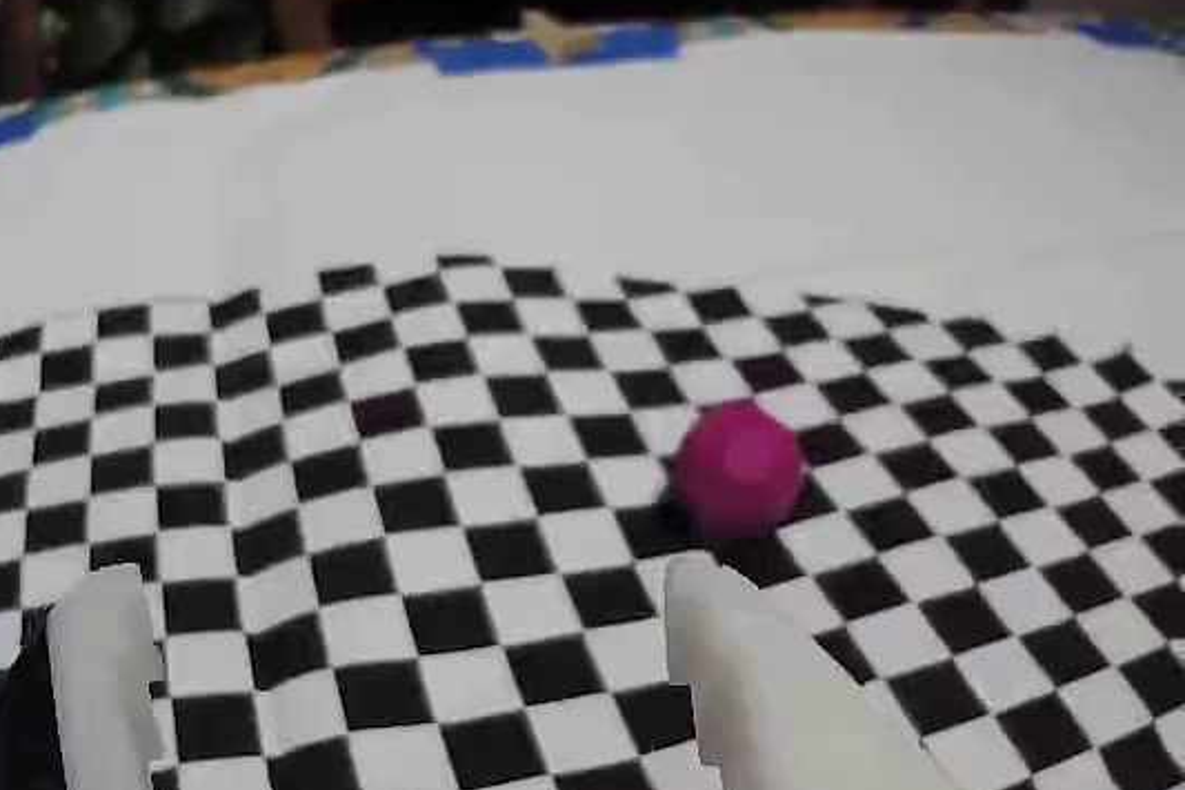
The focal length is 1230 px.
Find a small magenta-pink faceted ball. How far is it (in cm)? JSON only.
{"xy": [737, 463], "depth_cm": 29.9}
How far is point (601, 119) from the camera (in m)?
0.53
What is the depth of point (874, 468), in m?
0.34
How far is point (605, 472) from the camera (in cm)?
33.6
